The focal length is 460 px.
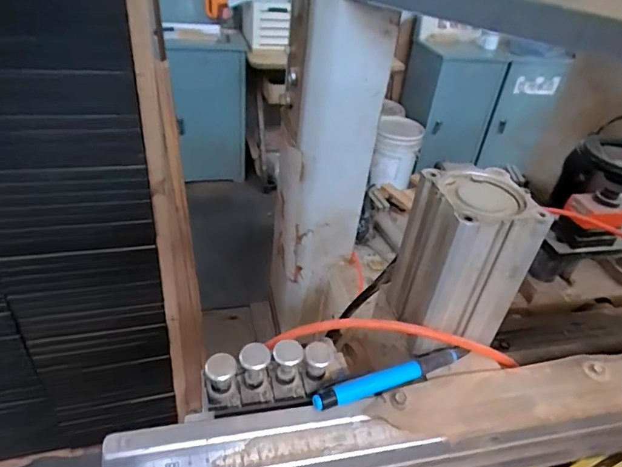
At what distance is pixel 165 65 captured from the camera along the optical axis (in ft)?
1.66

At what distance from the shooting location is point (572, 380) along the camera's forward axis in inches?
12.89

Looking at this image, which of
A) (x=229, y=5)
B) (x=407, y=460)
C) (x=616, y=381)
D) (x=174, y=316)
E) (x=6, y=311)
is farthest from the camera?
(x=229, y=5)

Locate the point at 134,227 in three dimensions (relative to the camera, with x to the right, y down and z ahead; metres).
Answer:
(-0.216, -0.008, 0.564)

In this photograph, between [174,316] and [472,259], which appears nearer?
[472,259]

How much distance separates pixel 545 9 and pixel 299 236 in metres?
0.58

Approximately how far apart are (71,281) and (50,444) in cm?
39.0

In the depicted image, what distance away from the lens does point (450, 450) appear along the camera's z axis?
30.7 centimetres

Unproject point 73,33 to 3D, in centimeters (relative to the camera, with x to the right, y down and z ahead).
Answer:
(-23.9, -20.1, 46.3)

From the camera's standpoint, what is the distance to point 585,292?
71.8 centimetres

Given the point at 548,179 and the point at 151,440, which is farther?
the point at 548,179

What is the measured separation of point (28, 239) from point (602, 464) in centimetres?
62.6

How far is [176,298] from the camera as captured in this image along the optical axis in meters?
0.66

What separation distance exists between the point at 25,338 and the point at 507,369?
0.61 m

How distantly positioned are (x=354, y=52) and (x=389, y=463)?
0.57 metres

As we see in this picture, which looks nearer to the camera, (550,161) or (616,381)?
(616,381)

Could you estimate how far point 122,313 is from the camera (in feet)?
2.12

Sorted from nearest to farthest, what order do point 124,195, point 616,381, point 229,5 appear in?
point 616,381 → point 124,195 → point 229,5

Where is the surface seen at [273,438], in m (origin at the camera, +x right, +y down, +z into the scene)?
(-0.023, 0.123, 0.276)

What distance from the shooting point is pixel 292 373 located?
296 millimetres

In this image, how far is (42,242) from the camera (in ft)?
1.78

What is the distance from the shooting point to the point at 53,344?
648 millimetres

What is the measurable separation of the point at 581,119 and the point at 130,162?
3.463 ft
